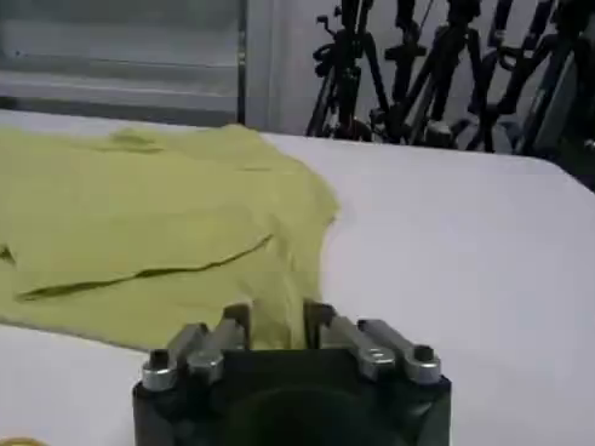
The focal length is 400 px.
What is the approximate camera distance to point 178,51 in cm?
128.1

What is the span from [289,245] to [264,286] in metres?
0.051

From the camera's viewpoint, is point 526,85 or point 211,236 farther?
point 526,85

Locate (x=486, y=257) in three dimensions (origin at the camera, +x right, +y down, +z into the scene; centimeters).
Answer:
(13.8, 2.5, 30.2)

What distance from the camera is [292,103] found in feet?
4.771

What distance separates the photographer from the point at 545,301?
0.262 meters

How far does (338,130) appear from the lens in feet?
3.417

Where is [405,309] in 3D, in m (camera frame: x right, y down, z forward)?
(0.064, 0.052, 0.243)

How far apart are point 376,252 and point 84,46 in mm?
1387

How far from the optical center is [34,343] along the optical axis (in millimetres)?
194

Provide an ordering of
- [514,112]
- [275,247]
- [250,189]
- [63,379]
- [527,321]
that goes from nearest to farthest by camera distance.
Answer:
1. [63,379]
2. [527,321]
3. [275,247]
4. [250,189]
5. [514,112]

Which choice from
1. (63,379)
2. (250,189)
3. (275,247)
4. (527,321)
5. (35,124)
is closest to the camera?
(63,379)

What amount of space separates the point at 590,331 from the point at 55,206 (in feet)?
1.262

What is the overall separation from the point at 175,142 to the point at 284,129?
1052 mm

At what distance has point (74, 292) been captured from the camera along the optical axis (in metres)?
0.230

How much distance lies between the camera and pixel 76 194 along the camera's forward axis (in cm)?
33.8

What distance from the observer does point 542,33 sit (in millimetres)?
1177

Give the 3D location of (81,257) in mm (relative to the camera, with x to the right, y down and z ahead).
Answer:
(-143, 23, 256)

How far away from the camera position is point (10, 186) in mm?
343

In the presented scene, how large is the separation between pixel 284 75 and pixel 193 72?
340 mm

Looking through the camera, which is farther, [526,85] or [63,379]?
[526,85]

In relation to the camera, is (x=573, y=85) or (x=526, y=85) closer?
(x=573, y=85)

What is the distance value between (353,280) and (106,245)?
171 millimetres
